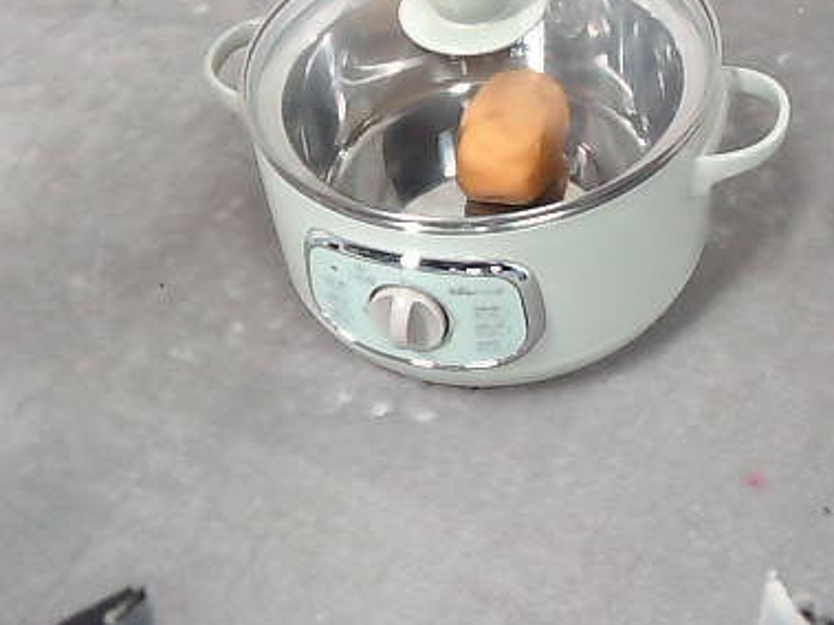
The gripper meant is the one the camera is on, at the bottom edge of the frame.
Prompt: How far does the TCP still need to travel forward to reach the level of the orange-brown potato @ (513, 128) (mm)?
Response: Close to 425 mm.

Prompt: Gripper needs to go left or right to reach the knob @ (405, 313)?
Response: Left!

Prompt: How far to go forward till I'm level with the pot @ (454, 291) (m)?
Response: 0.330 m in the pointing direction.

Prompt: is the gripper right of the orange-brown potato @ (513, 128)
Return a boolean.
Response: false

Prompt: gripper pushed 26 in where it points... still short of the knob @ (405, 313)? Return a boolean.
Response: false

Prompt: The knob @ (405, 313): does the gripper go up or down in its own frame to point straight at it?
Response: The gripper should go down.

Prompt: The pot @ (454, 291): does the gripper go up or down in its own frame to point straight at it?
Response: Shift down.

